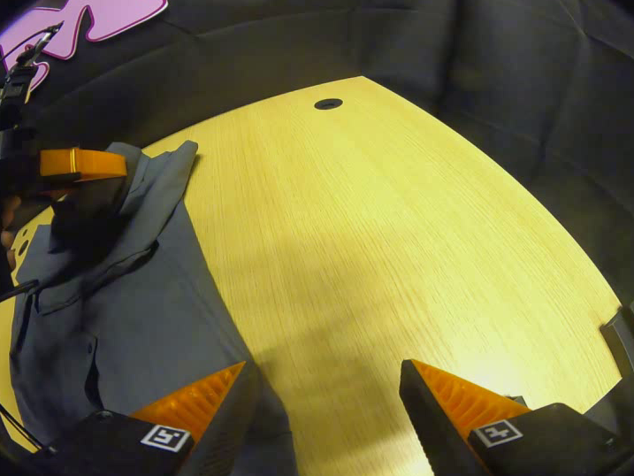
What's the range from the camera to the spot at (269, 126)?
Around 478 mm.
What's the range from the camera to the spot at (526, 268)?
Around 214 mm.
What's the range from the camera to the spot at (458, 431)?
Around 66 mm.
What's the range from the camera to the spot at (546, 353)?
Around 160 mm.
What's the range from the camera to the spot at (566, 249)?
Around 212 mm.
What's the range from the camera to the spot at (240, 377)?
Around 123 mm.
